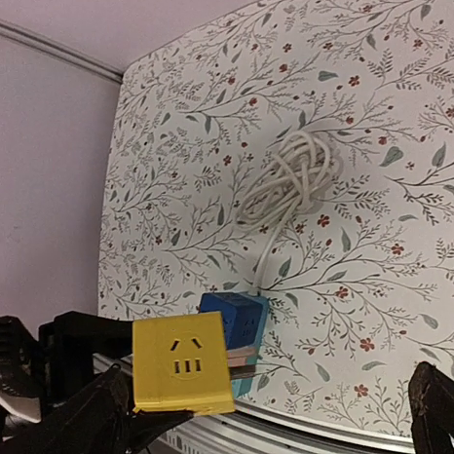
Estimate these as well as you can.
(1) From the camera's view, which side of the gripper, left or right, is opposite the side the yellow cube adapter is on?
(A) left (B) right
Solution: B
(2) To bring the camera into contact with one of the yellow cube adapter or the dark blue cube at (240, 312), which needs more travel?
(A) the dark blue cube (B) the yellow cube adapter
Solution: A
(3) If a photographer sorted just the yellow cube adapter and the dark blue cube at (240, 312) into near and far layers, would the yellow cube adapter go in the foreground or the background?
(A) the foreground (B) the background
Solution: A
